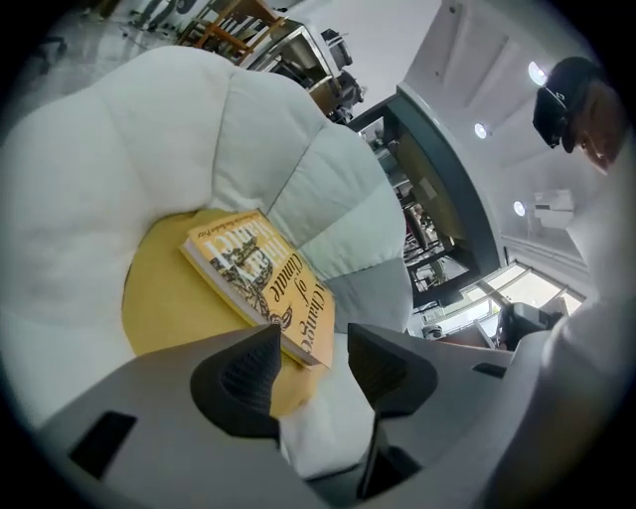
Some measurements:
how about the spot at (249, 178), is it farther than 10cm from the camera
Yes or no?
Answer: yes
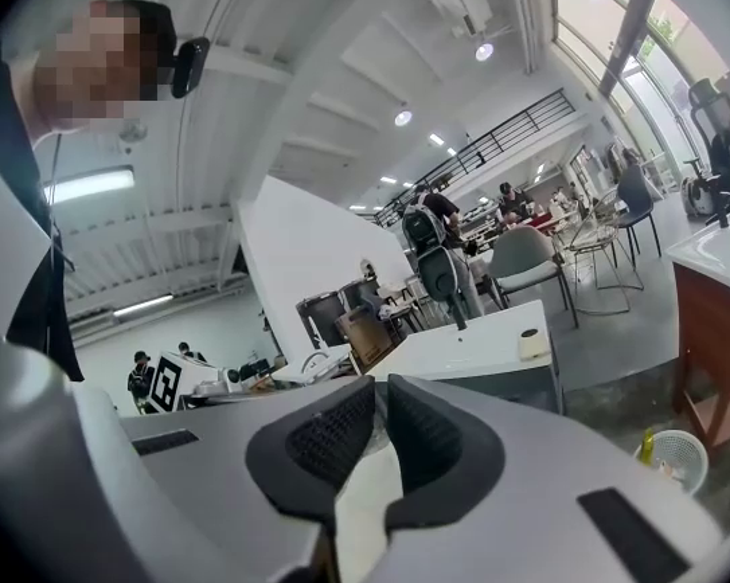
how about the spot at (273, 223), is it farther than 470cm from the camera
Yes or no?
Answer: no
